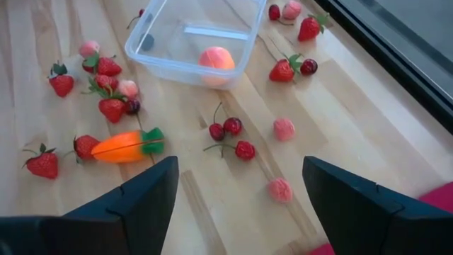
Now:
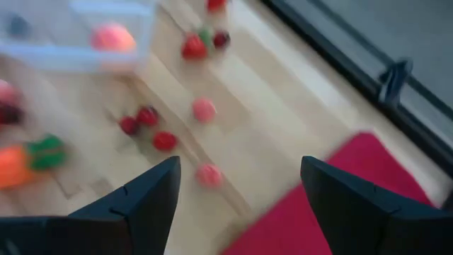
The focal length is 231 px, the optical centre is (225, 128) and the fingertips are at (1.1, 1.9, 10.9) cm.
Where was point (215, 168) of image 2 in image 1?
[287, 185]
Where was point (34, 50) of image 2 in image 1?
[154, 61]
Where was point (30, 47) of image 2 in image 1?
[152, 58]
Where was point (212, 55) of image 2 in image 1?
[298, 82]
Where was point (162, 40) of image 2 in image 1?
[255, 64]
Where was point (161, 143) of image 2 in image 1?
[241, 152]
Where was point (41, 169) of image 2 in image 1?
[145, 154]
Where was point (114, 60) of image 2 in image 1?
[213, 76]
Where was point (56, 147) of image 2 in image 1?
[158, 139]
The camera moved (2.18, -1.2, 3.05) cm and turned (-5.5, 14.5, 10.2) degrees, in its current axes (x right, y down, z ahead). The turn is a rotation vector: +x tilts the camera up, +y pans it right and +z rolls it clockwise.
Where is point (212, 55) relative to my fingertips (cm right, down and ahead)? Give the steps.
Same point in image 1: (298, 82)
Lens distortion: small
With the camera's turn undone = (298, 82) rotated by (5.5, -14.5, -10.2) degrees = (228, 54)
Shift in x = 228 − 212 = 16 px
Pixels from centre = 228 − 225 = 3 px
Depth = (focal length × move right − pixels from centre × move ahead) / shift = (231 × 2.18 − 3 × 3.05) / 16 = (503.58 − 9.15) / 16 = 494.43 / 16 = 30.9 cm
Right of the camera = (x − centre x) × depth / focal length = (212 − 225) × 30.9 / 231 = -1.7 cm
Down from the camera = (y − centre y) × depth / focal length = (55 − 128) × 30.9 / 231 = -9.8 cm
From the fingertips = (right, down, depth) − fingertips = (-1.7, -9.8, 30.9) − (1.1, 1.9, 10.9) = (-2.8, -11.7, 20.0) cm
Would the fingertips close on that exact spot? no
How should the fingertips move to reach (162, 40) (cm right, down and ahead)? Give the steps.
Same point in image 1: (255, 64)
Lens distortion: small
With the camera's turn undone = (255, 64) rotated by (5.5, -14.5, -10.2) degrees = (182, 40)
Shift in x = 182 − 162 = 20 px
Pixels from centre = 182 − 225 = -43 px
Depth = (focal length × move right − pixels from centre × move ahead) / shift = (231 × 2.18 − (-43) × 3.05) / 20 = (503.58 − (-131.15)) / 20 = 634.73 / 20 = 31.7 cm
Right of the camera = (x − centre x) × depth / focal length = (162 − 225) × 31.7 / 231 = -8.6 cm
Down from the camera = (y − centre y) × depth / focal length = (40 − 128) × 31.7 / 231 = -12.1 cm
From the fingertips = (right, down, depth) − fingertips = (-8.6, -12.1, 31.7) − (1.1, 1.9, 10.9) = (-9.7, -14.0, 20.8) cm
Would the fingertips close on that exact spot? no
